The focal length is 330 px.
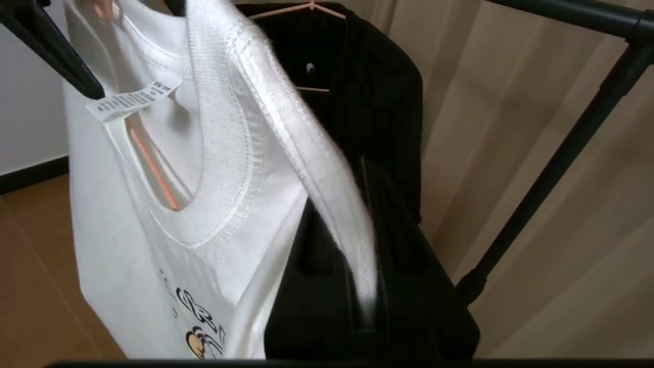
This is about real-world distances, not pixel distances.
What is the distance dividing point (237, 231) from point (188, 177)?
64 millimetres

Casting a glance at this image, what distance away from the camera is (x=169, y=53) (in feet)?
0.630

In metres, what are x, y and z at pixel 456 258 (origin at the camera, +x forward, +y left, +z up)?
(0.980, -0.389, -0.221)

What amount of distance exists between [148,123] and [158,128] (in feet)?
0.035

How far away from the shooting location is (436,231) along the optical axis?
0.988 meters

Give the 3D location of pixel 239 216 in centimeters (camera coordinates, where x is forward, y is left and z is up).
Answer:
(16.3, 4.3, -1.6)

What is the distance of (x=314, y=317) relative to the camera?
0.239 feet

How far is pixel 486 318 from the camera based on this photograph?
99.7 cm

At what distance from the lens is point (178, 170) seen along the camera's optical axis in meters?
0.211

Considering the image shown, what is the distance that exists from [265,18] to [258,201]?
504 millimetres

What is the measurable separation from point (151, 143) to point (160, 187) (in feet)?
0.103

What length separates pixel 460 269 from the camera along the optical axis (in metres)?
0.988

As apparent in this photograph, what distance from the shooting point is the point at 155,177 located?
8.52 inches

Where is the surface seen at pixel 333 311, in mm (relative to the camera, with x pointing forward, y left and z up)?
(73, -2, -28)

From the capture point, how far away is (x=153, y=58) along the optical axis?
19.7 cm

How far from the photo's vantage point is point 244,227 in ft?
0.537
